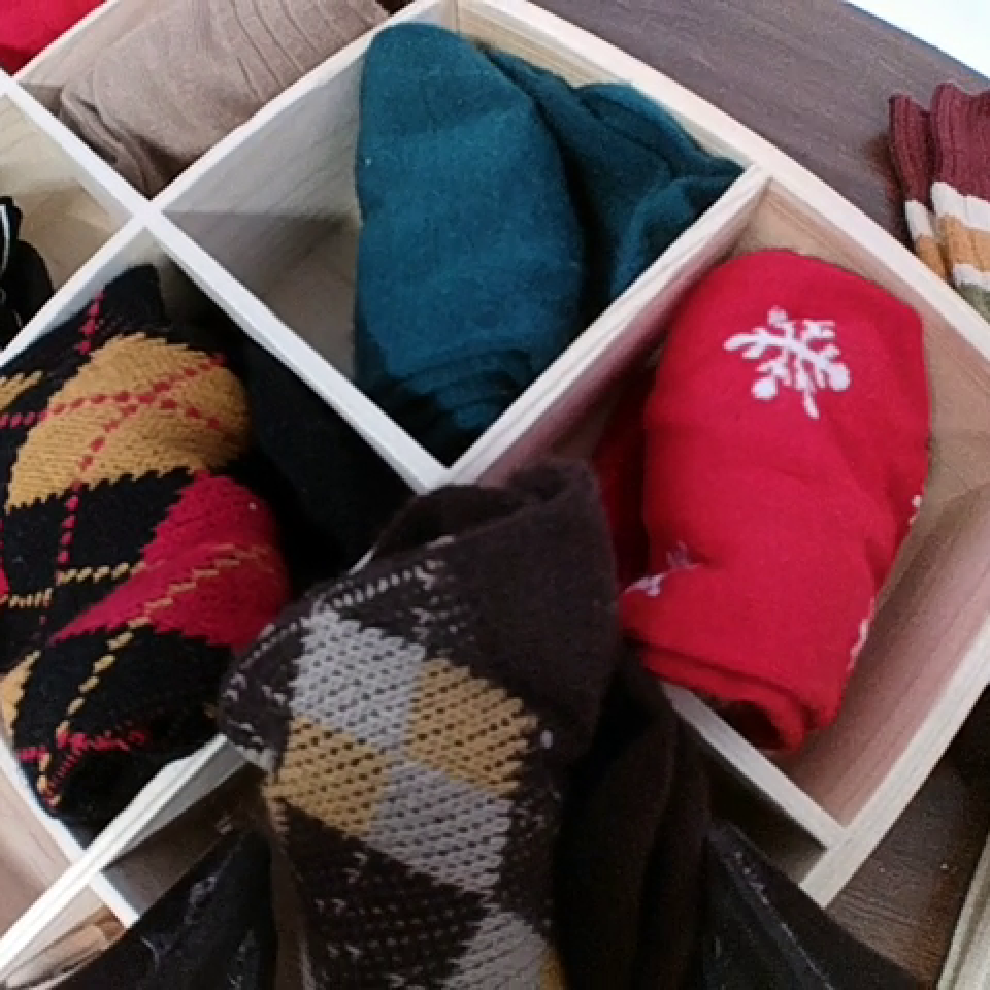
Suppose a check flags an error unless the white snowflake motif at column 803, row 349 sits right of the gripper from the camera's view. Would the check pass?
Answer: yes
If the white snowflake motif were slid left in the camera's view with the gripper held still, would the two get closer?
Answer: yes
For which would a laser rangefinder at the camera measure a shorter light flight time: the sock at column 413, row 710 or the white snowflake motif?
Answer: the sock
